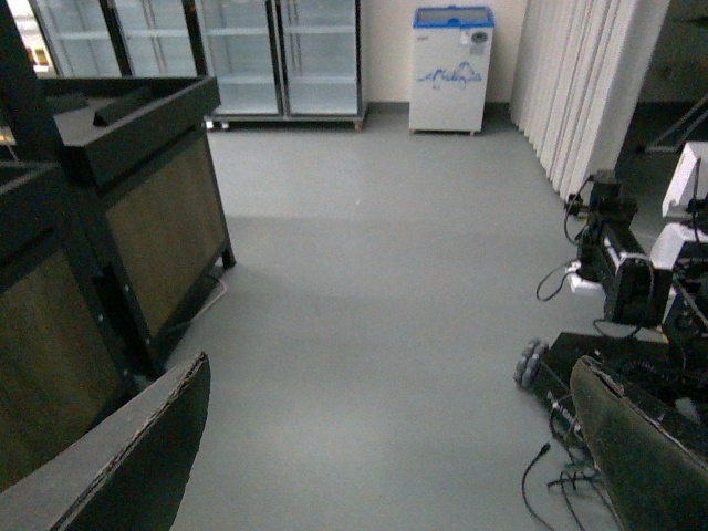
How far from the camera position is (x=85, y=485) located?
6.2 centimetres

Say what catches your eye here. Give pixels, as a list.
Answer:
- white chest freezer (451, 54)

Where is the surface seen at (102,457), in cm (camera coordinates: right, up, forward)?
(-3.9, -2.9, 6.7)

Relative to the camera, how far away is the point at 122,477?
6.8 cm

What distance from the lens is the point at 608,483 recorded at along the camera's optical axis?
3.47 inches

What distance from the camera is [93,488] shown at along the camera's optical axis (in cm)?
6.2

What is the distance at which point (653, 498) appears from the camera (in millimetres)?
77

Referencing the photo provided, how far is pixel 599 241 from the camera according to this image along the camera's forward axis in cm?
104.7

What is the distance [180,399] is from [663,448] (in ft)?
0.283

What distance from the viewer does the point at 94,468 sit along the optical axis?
0.213ft

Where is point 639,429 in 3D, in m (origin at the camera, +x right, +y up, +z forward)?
(0.052, -0.029, 0.079)

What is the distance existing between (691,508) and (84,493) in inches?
3.62

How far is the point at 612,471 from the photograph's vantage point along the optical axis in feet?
0.285
